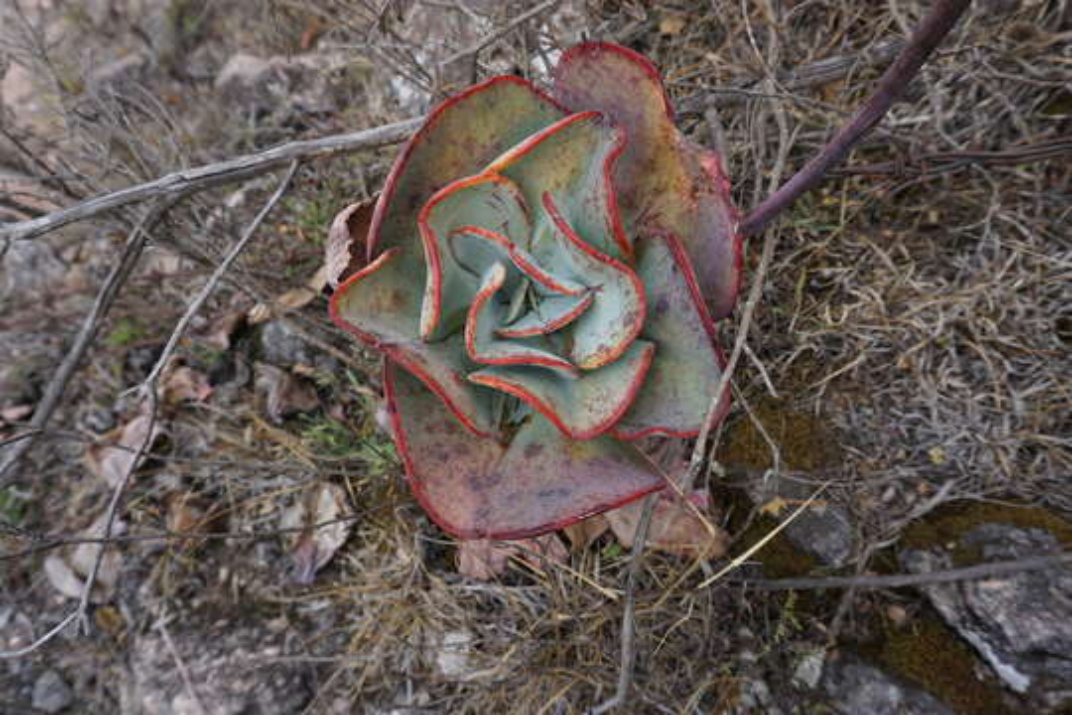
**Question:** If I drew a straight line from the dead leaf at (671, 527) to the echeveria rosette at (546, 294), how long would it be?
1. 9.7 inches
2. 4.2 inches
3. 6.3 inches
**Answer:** 3. 6.3 inches

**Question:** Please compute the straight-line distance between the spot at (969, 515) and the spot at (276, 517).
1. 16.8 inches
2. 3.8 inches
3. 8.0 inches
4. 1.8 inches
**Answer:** 1. 16.8 inches

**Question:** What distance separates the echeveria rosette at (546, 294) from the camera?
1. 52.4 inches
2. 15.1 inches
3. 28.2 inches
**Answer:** 2. 15.1 inches

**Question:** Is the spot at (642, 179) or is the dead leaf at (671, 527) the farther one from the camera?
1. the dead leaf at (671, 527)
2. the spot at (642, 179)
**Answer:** 1. the dead leaf at (671, 527)

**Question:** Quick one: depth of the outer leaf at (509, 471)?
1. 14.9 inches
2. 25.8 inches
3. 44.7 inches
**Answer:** 1. 14.9 inches

